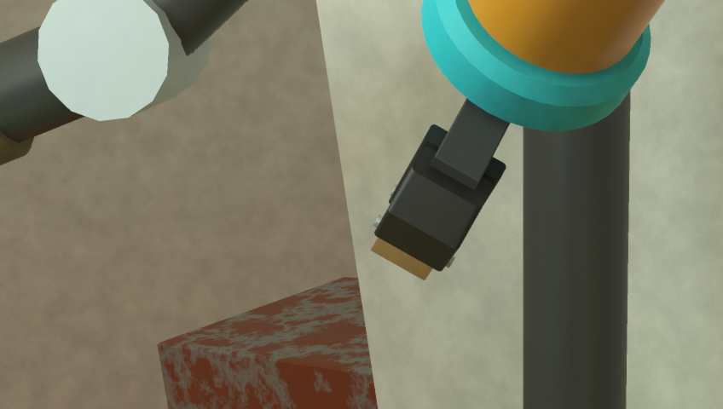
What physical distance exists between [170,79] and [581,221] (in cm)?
20.1

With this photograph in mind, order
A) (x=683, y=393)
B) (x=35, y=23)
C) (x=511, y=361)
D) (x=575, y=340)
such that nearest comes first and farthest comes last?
(x=575, y=340)
(x=683, y=393)
(x=511, y=361)
(x=35, y=23)

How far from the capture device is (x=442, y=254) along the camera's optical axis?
1.787ft

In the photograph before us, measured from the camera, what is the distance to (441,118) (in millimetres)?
1081

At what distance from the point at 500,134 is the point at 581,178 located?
19.0 centimetres

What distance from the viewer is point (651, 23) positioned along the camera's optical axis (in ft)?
3.093

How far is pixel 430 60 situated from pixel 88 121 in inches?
115.47

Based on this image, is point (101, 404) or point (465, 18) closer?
point (465, 18)

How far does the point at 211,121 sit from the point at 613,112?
3.195 metres

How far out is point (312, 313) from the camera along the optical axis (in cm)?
277.2

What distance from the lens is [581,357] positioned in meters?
0.745

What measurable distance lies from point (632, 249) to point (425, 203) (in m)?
0.478

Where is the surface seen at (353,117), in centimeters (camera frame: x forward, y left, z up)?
(114.1, 0.6, 6.2)

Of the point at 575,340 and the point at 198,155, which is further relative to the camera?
the point at 198,155

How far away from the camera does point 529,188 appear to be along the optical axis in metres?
0.745

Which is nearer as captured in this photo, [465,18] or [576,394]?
[465,18]

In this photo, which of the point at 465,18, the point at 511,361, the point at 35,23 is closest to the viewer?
the point at 465,18

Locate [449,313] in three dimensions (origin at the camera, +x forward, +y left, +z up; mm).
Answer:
(1117, -61, -76)

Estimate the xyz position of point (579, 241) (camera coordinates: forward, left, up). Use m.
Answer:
(0.734, -0.099, -0.017)

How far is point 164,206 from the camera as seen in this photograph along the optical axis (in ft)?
12.915

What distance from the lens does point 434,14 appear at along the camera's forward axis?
54.3 cm

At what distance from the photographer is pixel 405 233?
1.789ft

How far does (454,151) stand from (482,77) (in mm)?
26
